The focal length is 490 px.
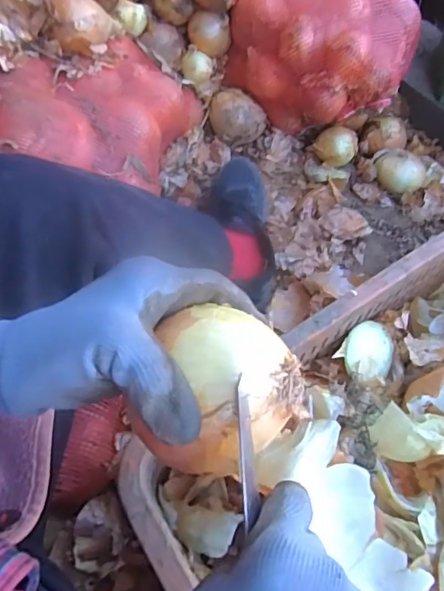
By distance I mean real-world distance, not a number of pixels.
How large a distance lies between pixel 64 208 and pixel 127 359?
0.19m

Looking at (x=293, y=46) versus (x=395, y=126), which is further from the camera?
(x=395, y=126)

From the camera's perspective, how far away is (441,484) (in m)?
0.44

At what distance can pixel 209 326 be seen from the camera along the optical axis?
0.26 m

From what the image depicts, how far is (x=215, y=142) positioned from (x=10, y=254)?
1.724 feet

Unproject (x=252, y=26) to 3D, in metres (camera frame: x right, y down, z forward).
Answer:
(0.050, -0.441, 0.743)

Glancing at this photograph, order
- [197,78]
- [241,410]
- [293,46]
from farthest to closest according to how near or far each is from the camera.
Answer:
[197,78] → [293,46] → [241,410]

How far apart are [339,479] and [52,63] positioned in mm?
624

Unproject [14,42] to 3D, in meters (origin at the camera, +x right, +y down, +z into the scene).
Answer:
(-0.279, -0.343, 0.648)

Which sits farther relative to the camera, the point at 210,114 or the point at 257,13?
the point at 210,114

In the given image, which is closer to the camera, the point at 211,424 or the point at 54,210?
the point at 211,424

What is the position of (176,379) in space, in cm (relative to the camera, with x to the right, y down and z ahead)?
(-2.0, 3.9, 24.5)

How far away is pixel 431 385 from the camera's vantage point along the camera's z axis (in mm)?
470

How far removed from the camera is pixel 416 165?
2.797ft

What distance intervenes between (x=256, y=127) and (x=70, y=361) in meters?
0.66

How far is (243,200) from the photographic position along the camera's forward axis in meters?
0.72

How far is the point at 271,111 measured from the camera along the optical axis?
2.778 feet

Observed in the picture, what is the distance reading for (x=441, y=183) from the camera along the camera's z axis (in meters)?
0.87

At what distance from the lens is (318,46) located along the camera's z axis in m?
0.72

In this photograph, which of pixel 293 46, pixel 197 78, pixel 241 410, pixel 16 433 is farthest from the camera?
pixel 197 78

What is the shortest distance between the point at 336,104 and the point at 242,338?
63.8 cm

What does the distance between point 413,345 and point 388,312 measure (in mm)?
44

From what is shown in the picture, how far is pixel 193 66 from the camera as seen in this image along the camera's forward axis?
0.81 meters
